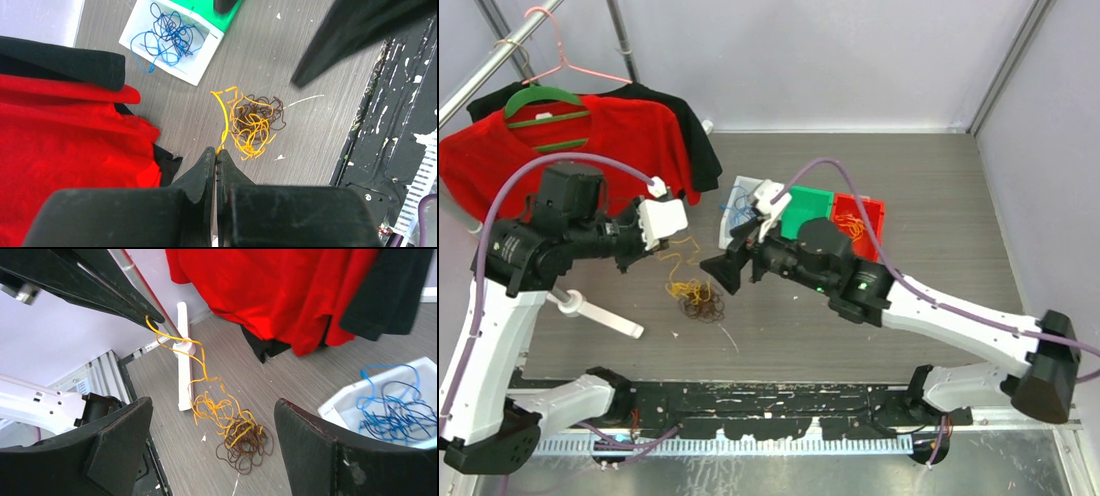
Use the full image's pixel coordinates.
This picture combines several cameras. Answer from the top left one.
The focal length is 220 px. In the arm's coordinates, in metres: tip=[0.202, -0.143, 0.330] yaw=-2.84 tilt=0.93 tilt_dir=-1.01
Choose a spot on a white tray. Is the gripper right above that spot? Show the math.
White tray: at (135, 32)
Spot straight below the gripper: (268, 135)
Error right in the picture ≈ -0.268 m
Error up in the picture ≈ 0.219 m
Picture right, in the arm's axes = (cos(yaw), sin(yaw)) = (cos(-2.84), sin(-2.84)) = (-0.955, -0.297)
Picture up, in the arm's axes = (-sin(yaw), cos(yaw)) = (0.297, -0.955)
Move = error right × picture right + error up × picture up = -0.268 × (-0.955, -0.297) + 0.219 × (0.297, -0.955) = (0.321, -0.130) m
Target = tip + move = (0.202, -0.143) + (0.321, -0.130) = (0.523, -0.273) m
Distance to move = √(0.321² + (-0.130)²) = 0.346 m
Lined up (within 0.02 m)? 0.346 ≥ 0.02, so no
